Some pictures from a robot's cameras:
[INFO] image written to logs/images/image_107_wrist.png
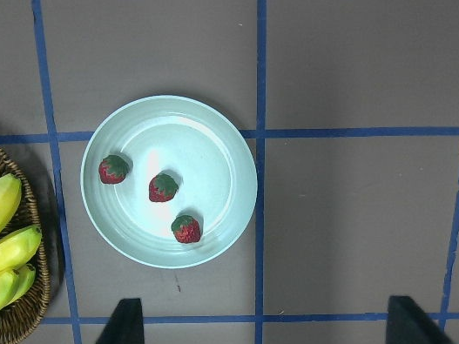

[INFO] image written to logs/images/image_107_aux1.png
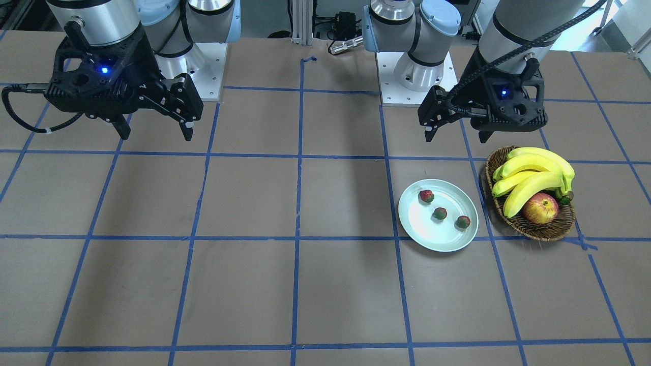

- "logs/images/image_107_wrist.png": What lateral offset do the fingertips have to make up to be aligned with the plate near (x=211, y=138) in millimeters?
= left by 45
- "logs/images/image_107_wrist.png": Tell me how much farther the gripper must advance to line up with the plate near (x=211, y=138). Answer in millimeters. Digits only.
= 311
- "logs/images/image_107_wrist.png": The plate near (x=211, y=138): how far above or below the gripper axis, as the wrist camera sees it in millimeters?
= up by 52
